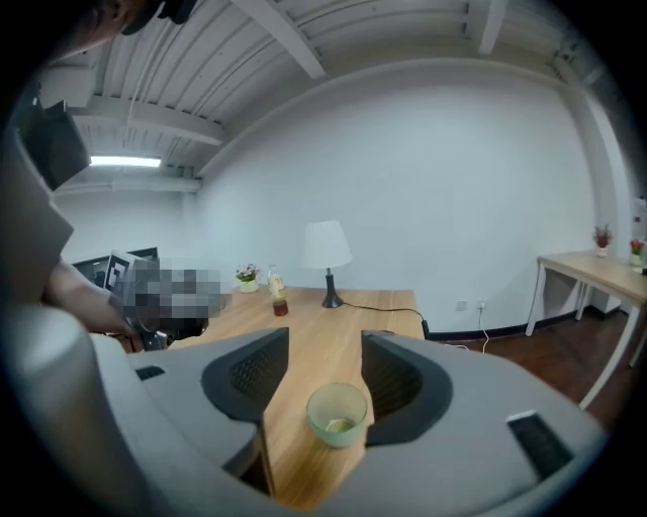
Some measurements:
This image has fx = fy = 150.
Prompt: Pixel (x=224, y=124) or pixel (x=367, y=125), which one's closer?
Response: Pixel (x=367, y=125)

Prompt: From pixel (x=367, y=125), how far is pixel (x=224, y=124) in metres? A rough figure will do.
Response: 1.9 m

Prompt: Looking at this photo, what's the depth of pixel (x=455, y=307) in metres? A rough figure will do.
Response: 0.9 m

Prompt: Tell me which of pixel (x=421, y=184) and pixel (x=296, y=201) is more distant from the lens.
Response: Pixel (x=296, y=201)

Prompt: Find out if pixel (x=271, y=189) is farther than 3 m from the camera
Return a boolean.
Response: False

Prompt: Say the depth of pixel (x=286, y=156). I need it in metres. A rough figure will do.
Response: 1.3 m

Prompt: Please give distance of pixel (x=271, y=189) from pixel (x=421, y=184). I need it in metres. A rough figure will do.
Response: 1.4 m

